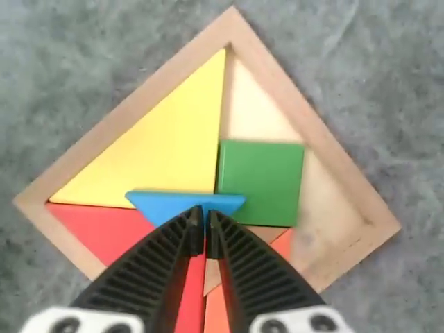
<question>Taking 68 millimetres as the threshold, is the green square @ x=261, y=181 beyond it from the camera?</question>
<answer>yes</answer>
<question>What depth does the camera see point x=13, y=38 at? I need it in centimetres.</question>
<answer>13.6 centimetres</answer>
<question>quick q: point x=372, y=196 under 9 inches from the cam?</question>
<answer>yes</answer>
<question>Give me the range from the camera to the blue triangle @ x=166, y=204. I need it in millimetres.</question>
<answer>136 millimetres</answer>
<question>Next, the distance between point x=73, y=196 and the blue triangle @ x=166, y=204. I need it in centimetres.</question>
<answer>4.2 centimetres</answer>
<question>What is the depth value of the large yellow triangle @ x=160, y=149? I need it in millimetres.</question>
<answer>138 millimetres</answer>
